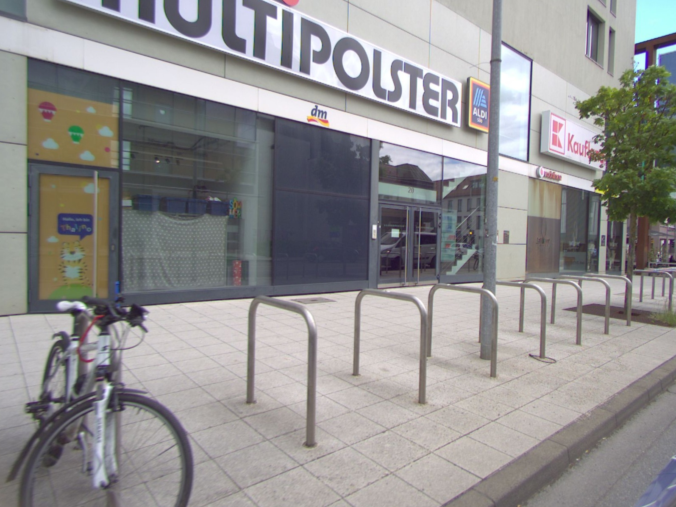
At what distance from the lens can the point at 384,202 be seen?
35.7 feet

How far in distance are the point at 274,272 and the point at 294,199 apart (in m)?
1.59

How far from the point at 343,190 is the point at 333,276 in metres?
1.95

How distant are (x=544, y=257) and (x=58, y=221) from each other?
16.0m

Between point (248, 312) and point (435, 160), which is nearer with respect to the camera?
point (248, 312)

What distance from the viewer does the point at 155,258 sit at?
7914 millimetres

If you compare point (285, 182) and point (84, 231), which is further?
point (285, 182)

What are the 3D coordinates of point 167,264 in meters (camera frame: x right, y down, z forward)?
(-3.23, 0.21, 8.06)

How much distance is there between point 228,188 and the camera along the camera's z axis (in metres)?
9.88

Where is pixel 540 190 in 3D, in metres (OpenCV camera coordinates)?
(7.85, -2.37, 16.10)

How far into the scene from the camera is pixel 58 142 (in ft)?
21.3

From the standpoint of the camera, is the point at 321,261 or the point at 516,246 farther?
the point at 516,246

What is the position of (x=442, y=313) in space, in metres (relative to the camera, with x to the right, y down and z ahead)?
(1.91, 1.06, 7.65)

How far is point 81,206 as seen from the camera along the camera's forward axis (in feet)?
21.5

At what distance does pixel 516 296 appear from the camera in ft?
34.1

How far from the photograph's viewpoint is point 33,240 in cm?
631

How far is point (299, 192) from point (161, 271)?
10.5ft

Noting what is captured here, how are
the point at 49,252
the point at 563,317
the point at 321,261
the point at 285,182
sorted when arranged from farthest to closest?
the point at 321,261 → the point at 285,182 → the point at 563,317 → the point at 49,252

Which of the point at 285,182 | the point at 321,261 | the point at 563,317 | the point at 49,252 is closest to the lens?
the point at 49,252

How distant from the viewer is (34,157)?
6.32m

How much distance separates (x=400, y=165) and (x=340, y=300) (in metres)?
9.42

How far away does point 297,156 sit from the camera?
9181mm

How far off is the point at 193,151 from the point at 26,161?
461cm
